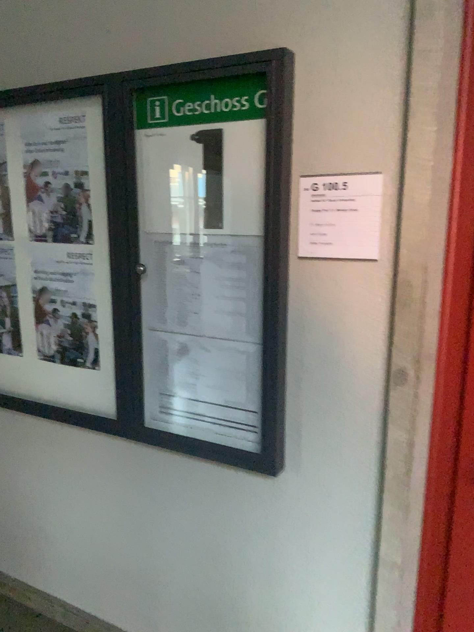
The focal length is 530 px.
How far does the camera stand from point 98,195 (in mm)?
1692

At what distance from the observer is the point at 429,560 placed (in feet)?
4.69

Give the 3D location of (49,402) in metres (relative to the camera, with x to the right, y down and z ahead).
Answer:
(-0.70, 0.35, 1.96)

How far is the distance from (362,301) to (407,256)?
0.55 ft

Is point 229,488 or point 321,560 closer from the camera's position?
point 321,560

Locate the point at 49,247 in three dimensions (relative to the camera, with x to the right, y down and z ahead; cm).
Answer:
(-65, -22, 183)

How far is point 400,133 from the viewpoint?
1.23 metres

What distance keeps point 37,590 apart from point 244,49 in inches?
85.9

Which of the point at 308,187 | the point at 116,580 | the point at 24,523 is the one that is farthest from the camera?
the point at 24,523

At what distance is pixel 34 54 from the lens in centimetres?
173

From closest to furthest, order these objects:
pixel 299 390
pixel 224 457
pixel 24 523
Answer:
pixel 299 390 → pixel 224 457 → pixel 24 523

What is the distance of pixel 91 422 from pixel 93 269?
0.53 metres

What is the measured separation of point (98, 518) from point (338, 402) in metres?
1.08

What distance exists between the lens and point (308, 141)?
134 centimetres

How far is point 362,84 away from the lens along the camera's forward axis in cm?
126

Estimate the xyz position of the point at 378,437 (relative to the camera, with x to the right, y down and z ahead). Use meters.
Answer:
(0.37, 0.33, 1.38)

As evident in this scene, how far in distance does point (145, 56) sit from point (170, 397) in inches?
40.4

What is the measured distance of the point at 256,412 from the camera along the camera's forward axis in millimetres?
1532

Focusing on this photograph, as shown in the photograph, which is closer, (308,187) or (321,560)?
(308,187)

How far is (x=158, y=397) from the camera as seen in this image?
1.69 m

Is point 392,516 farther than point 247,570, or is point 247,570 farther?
point 247,570

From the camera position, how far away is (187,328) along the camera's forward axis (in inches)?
63.1

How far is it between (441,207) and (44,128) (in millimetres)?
1287
